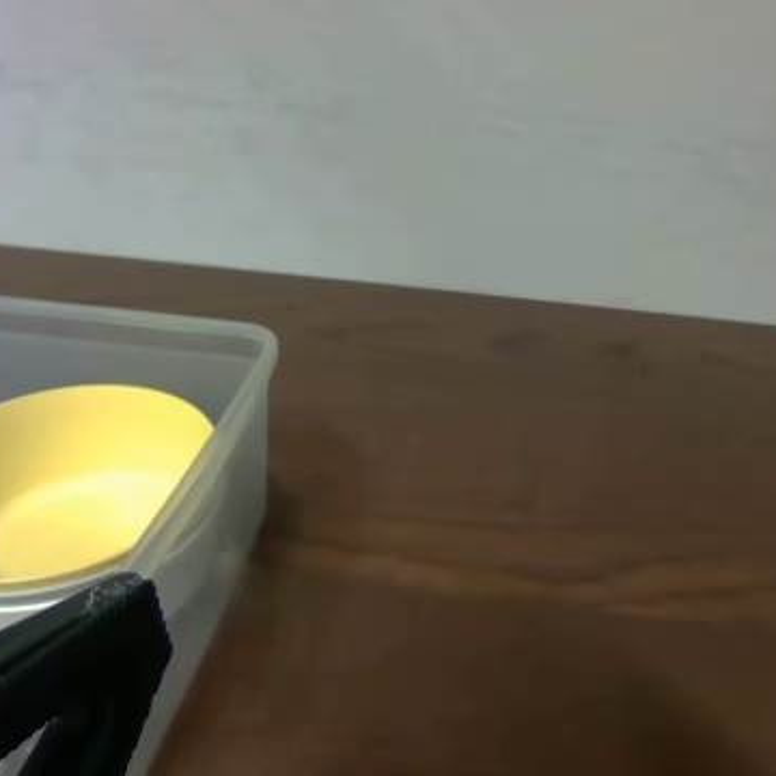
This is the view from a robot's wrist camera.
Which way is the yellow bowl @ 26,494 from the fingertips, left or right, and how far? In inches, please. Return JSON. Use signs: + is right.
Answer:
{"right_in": -8.2}
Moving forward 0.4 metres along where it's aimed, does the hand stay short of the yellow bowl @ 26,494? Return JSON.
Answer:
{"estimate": false}
